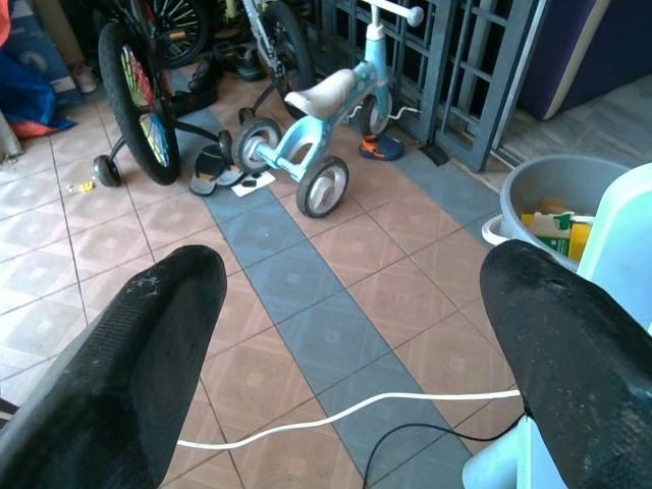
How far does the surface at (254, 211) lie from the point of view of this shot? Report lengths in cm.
119.5
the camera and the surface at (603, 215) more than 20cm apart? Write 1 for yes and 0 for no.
1
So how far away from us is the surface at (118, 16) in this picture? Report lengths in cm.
125.2
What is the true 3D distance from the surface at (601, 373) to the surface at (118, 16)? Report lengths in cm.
154.0
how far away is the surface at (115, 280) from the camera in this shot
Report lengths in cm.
106.5
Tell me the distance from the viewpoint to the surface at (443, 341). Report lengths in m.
0.914
